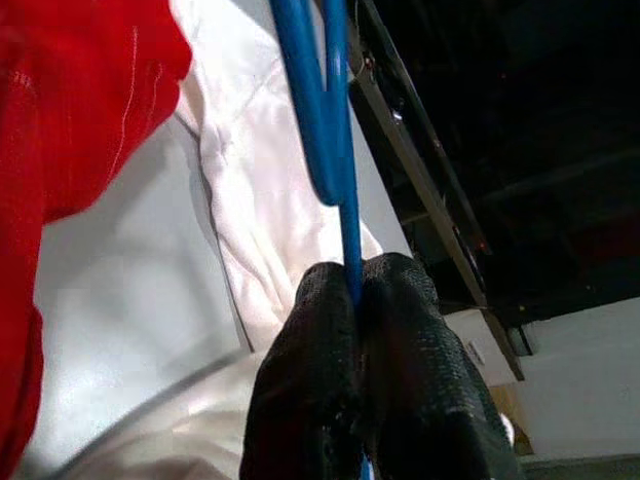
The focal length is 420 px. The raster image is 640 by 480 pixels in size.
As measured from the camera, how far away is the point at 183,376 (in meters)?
0.158

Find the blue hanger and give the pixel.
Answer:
[321,107]

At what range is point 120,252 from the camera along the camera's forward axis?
15.4 centimetres

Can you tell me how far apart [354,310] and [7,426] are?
8.7 centimetres

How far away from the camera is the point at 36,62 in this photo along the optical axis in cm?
9.8

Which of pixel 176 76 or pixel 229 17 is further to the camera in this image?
pixel 229 17

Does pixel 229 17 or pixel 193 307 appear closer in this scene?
pixel 193 307

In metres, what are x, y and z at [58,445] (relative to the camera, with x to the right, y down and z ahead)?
(-0.072, 0.057, 0.115)

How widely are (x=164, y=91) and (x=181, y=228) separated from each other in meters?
0.064

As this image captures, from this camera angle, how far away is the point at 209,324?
0.180 metres

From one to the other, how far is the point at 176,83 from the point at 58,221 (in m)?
0.065

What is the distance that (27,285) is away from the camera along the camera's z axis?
0.312ft

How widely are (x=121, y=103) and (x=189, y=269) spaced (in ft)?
0.266

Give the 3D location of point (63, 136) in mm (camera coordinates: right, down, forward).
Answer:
(-65, -26, 103)

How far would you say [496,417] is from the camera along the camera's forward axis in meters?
0.061

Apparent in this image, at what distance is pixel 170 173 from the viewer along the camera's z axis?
7.58 inches

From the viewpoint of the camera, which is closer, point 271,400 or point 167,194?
point 271,400

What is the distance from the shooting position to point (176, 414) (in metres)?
0.134
